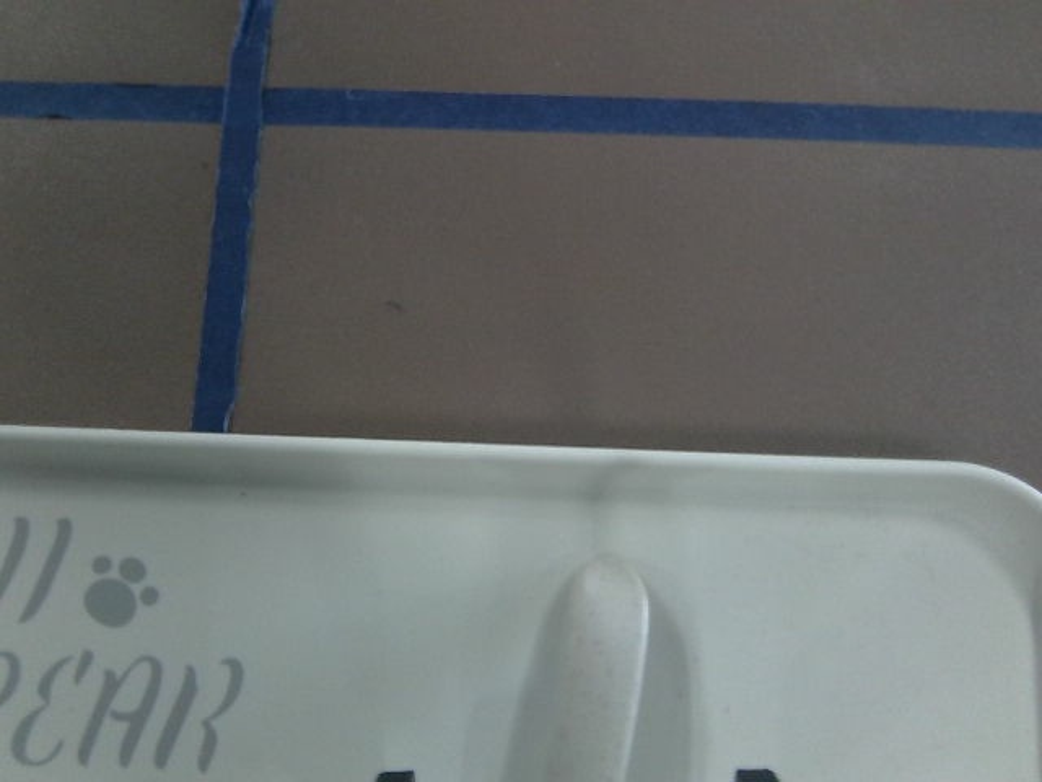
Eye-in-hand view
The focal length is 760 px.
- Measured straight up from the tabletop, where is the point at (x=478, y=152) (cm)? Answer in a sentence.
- Its height is 0.0 cm.
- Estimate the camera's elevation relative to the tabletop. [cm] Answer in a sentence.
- The camera is at 17.7 cm.
